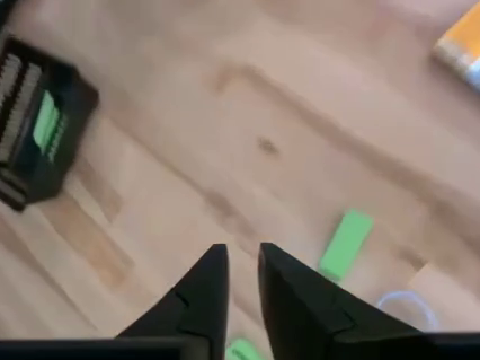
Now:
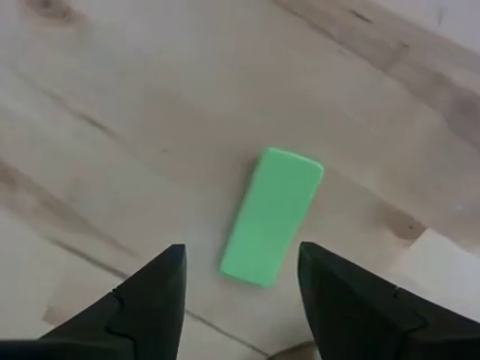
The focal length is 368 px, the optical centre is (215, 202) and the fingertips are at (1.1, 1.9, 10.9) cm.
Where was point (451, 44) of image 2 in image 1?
[436, 181]
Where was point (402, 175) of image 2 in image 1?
[413, 234]
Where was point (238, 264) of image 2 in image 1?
[329, 263]
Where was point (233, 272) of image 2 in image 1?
[326, 267]
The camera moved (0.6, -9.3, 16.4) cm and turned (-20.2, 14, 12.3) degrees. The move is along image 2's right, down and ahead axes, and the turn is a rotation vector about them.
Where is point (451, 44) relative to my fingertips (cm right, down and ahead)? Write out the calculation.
Same point in image 1: (436, 181)
Lens distortion: small
With the camera's turn undone = (436, 181) rotated by (20.2, -14, -12.3) degrees = (320, 14)
Parallax in x = 320 - 451 = -131 px
Pixels from centre = 320 - 215 = 105 px
Depth = (focal length · move right - pixels from centre · move ahead) / parallax = (368 · 0.6 - 105 · 16.4) / (-131) = (220.8 - 1722) / (-131) = -1501.2 / (-131) = 11.5 cm
Right of the camera = (x - centre x) · depth / focal length = (451 - 215) · 11.5 / 368 = 7.4 cm
Down from the camera = (y - centre y) · depth / focal length = (44 - 202) · 11.5 / 368 = -4.9 cm
Offset = (right, down, depth) - fingertips = (7.4, -4.9, 11.5) - (1.1, 1.9, 10.9) = (6.3, -6.8, 0.6) cm
Is that point where the fingertips would close? no
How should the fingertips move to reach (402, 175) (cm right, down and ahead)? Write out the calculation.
Same point in image 1: (413, 234)
Lens distortion: small
With the camera's turn undone = (413, 234) rotated by (20.2, -14, -12.3) degrees = (304, 73)
Parallax in y = 73 - 175 = -102 px
Pixels from centre = 73 - 202 = -129 px
Depth = (focal length · move down - pixels from centre · move ahead) / parallax = (368 · (-9.3) - (-129) · 16.4) / (-102) = (-3422.4 - (-2115.6)) / (-102) = -1306.8 / (-102) = 12.8 cm
Right of the camera = (x - centre x) · depth / focal length = (402 - 215) · 12.8 / 368 = 6.5 cm
Down from the camera = (y - centre y) · depth / focal length = (175 - 202) · 12.8 / 368 = -0.9 cm
Offset = (right, down, depth) - fingertips = (6.5, -0.9, 12.8) - (1.1, 1.9, 10.9) = (5.4, -2.8, 1.9) cm
Is that point where the fingertips would close? no
